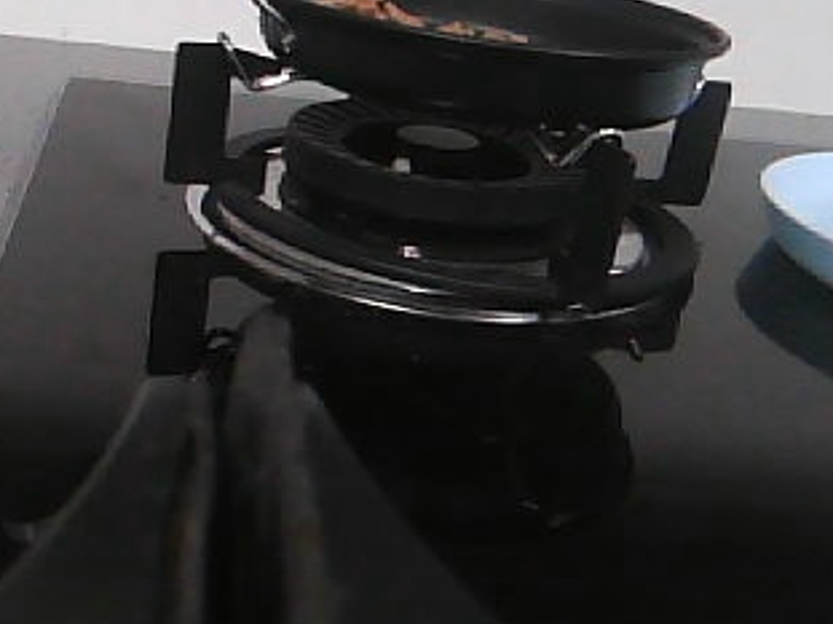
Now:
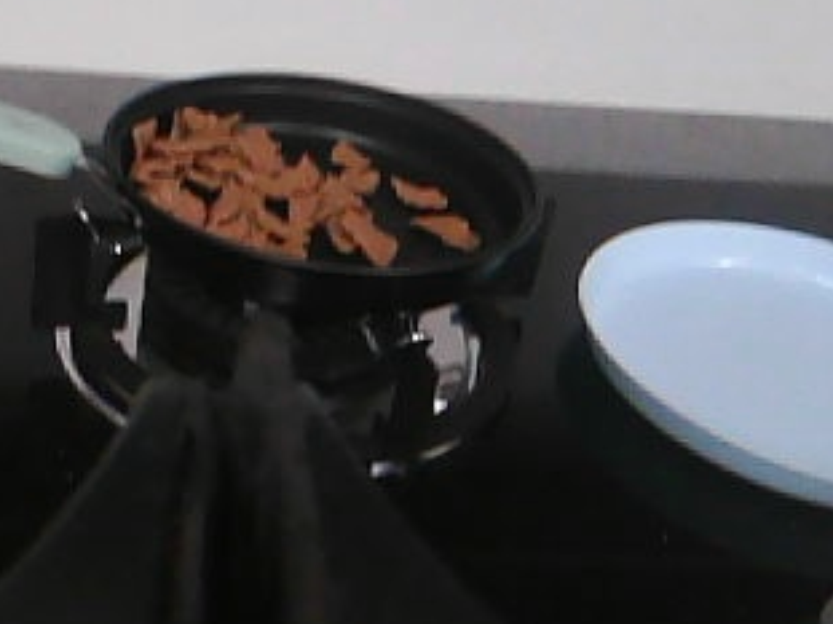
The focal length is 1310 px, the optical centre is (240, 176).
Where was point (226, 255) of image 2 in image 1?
[383, 46]
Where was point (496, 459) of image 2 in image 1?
[686, 327]
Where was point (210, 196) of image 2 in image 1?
hidden
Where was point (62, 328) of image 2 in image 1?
[195, 186]
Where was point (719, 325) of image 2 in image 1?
out of view
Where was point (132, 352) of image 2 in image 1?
[272, 202]
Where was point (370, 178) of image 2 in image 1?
hidden
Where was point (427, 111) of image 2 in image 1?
out of view
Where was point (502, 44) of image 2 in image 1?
hidden
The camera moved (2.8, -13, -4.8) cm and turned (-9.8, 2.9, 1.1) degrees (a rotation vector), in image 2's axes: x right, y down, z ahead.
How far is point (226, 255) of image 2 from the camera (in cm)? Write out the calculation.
Match in image 1: (383, 46)
Lens distortion: small
With the camera's turn undone = (383, 46) rotated by (9.8, -2.9, -1.1) degrees = (315, -188)
Disparity in y = -188 - 255 = -443 px
Pixels from centre = -188 - 176 = -364 px
Depth = (focal length × move down - pixels from centre × move ahead) / disparity = (1310 × (-13) - (-364) × (-4.8)) / (-443) = (-17030 - 1747.2) / (-443) = -18777.2 / (-443) = 42.4 cm
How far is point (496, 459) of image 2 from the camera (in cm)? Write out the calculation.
Match in image 1: (686, 327)
Lens distortion: small
With the camera's turn undone = (686, 327) rotated by (9.8, -2.9, -1.1) degrees = (612, 94)
Disparity in y = 94 - 459 = -365 px
Pixels from centre = 94 - 176 = -82 px
Depth = (focal length × move down - pixels from centre × move ahead) / disparity = (1310 × (-13) - (-82) × (-4.8)) / (-365) = (-17030 - 393.6) / (-365) = -17423.6 / (-365) = 47.7 cm
